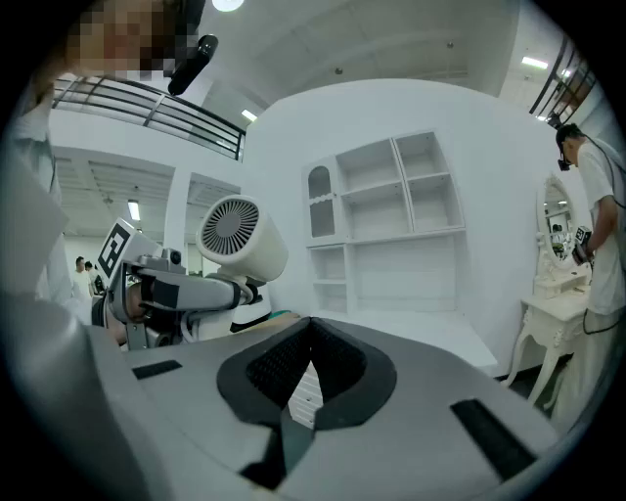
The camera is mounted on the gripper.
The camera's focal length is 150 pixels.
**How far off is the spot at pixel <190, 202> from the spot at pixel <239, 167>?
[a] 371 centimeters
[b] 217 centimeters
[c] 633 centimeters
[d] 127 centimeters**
d

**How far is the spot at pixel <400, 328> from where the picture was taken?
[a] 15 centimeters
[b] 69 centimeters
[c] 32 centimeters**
b

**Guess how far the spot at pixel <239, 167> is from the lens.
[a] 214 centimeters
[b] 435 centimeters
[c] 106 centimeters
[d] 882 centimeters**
a

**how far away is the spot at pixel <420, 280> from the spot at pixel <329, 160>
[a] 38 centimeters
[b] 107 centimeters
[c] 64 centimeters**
b

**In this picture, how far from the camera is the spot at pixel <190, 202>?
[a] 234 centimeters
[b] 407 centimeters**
a

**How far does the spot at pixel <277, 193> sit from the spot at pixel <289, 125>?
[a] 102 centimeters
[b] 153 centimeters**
a

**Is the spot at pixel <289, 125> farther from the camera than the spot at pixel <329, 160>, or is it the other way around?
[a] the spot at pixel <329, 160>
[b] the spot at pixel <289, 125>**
b

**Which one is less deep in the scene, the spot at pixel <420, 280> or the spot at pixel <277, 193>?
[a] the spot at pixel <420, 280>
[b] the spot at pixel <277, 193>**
a

